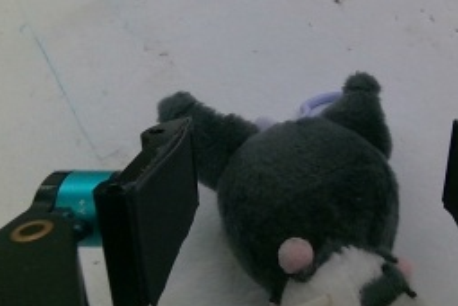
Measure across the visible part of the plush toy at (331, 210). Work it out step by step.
Real size ≈ 5.8 cm
Edge pixels: (227, 235), (398, 194)
Size in pixels = √((398 − 227)² + (235 − 194)²) = 176 px
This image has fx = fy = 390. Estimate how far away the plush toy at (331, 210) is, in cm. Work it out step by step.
Depth = focal length × real size / size in pixels = 390 × 5.8 / 176 = 12.9 cm
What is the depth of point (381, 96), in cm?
20.1
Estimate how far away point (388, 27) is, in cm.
23.0
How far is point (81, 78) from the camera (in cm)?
23.3
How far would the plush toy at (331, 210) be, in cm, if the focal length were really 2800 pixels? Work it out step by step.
Depth = focal length × real size / size in pixels = 2800 × 5.8 / 176 = 92.3 cm
